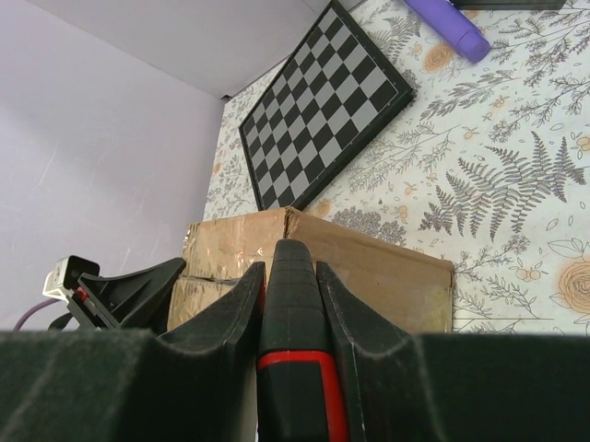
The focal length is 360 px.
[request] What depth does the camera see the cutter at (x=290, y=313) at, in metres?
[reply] 0.093 m
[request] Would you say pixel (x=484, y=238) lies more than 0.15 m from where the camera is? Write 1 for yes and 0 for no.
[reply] 1
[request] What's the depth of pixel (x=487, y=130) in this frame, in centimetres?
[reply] 37.7 cm
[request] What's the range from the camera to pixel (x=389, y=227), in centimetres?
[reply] 44.2 cm
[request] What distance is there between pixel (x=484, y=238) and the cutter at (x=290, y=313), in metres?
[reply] 0.318 m
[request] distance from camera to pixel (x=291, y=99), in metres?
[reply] 0.652 m
